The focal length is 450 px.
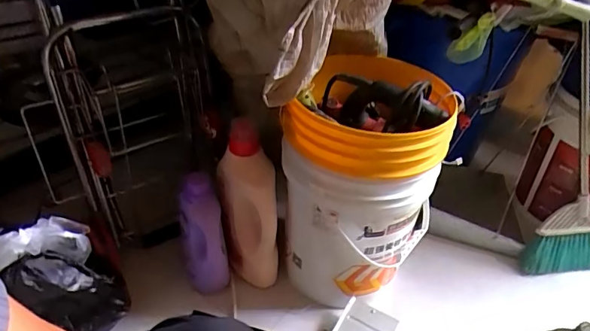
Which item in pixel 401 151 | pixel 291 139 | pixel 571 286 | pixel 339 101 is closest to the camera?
pixel 401 151

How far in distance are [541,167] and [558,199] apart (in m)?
0.092

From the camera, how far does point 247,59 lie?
2.675ft

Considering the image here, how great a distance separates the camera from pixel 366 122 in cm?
88.7

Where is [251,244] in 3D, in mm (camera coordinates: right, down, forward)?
(-94, 171, 987)

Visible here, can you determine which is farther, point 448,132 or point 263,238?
point 263,238

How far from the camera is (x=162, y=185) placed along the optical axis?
995mm

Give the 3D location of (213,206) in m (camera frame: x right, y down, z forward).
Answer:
(-0.161, 0.081, 0.897)

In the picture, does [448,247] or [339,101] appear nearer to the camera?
[339,101]

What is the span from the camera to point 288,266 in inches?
38.83

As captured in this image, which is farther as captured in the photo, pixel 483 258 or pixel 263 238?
pixel 483 258

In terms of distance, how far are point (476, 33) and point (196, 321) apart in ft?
2.547

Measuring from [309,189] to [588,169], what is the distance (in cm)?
69.7

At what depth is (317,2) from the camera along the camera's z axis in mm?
688

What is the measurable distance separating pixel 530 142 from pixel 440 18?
410 mm

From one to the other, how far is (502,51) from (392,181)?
44.6 centimetres

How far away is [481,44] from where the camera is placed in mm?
929

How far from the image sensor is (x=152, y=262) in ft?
3.535

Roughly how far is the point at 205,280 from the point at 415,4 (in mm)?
744

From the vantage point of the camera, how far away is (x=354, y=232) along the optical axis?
842 millimetres

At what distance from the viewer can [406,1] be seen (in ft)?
3.299

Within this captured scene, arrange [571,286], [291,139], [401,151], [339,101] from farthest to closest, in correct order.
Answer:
[571,286] > [339,101] > [291,139] > [401,151]

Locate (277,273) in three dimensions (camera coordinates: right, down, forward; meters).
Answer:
(-0.039, 0.239, 1.007)
